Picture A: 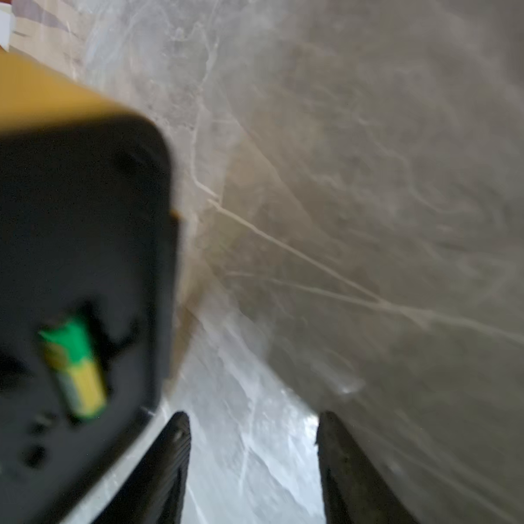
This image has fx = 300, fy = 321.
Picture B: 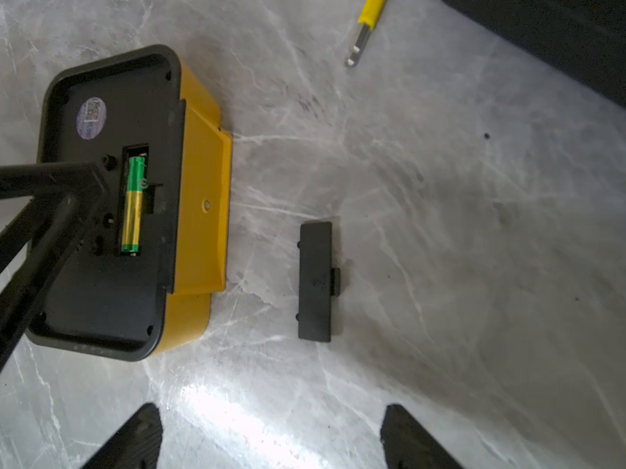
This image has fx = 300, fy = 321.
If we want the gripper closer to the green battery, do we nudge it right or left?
Left.
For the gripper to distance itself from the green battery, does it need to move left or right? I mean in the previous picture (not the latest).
Right.
